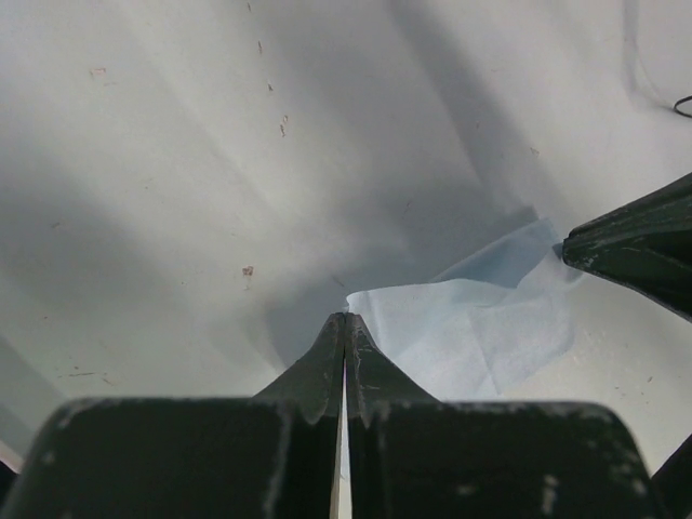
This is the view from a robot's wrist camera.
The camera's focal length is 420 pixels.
Can you see whether the cloth at (465, 330) or pixel (264, 373) is farther from the camera?
=> cloth at (465, 330)
Please verify whether the lens is less than 60 millimetres from pixel (69, 134). Yes or no?
=> no
how far apart the cloth at (465, 330) and pixel (477, 193)
I need it in mm. Leave out the unit.
=> 64
Let me know the depth of pixel (477, 193). I need it in mm. Leave out the unit.
=> 193
Camera-wise, pixel (433, 413) or pixel (281, 119), which is closer?
=> pixel (433, 413)
